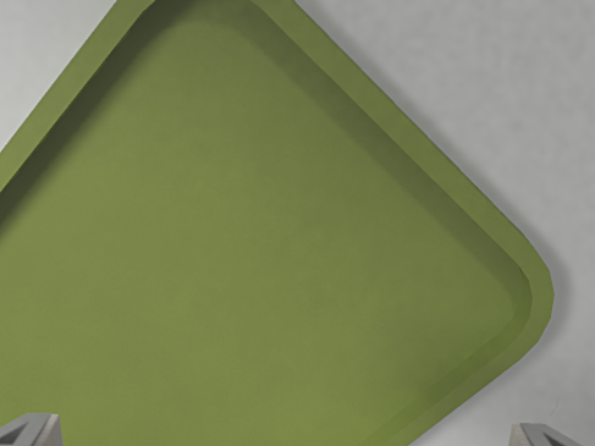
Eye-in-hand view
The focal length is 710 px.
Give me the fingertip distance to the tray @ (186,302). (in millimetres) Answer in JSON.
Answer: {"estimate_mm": 122}
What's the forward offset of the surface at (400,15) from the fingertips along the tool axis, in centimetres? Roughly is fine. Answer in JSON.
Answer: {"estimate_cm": 11}
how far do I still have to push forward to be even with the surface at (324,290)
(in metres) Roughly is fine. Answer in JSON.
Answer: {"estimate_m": 0.11}
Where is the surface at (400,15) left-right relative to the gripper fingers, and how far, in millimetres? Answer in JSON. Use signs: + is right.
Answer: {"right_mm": 31}
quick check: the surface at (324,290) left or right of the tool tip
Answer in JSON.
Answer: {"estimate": "right"}
